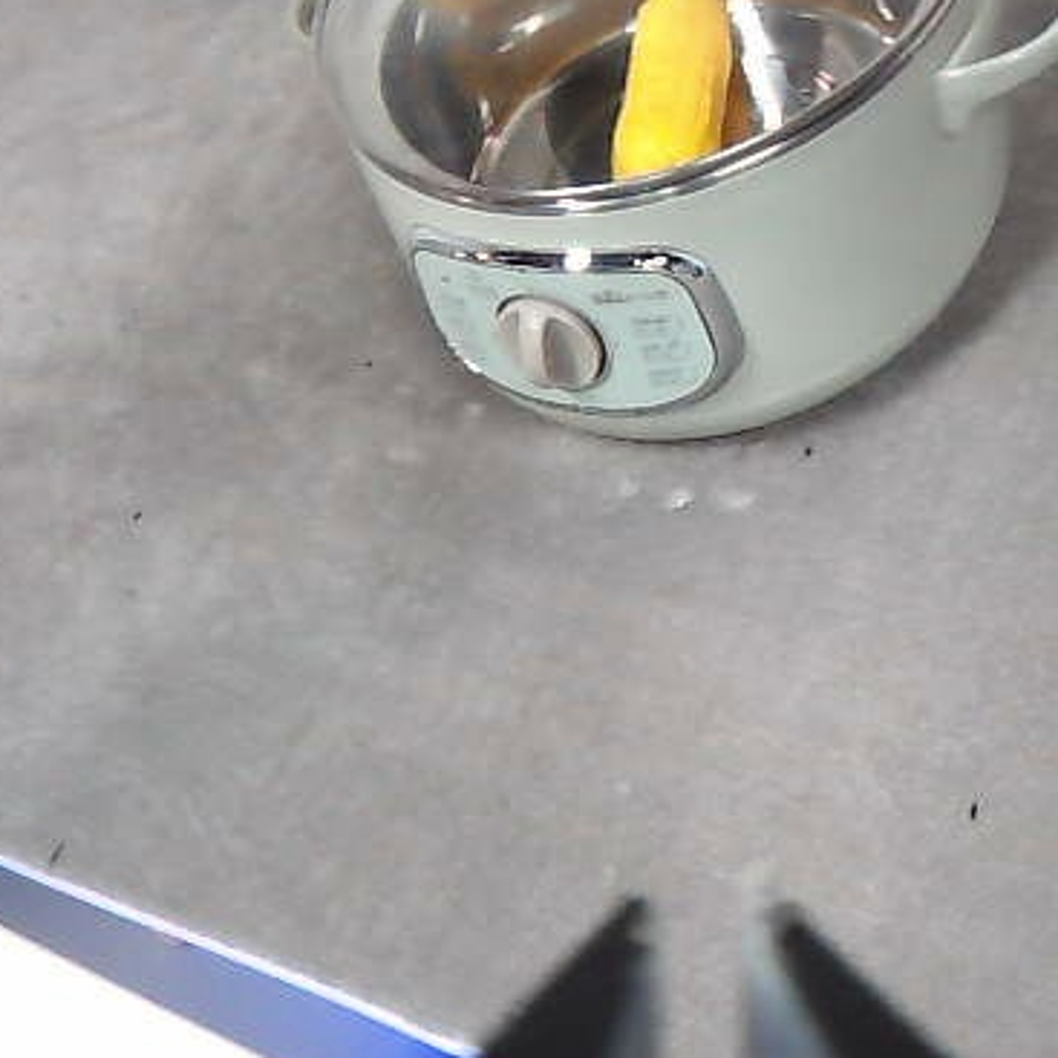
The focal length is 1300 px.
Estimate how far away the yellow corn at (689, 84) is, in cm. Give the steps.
True size ≈ 3.9 cm
Edges: (630, 77), (727, 89)
Size in the image = √((727 − 630)² + (89 − 77)²) = 98 px
Distance from the camera = focal length × true size ÷ size in the image = 1300 × 3.9 ÷ 98 = 51.7 cm
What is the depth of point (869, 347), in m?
0.48
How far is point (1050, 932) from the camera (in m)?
0.40
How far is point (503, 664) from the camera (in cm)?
49.8
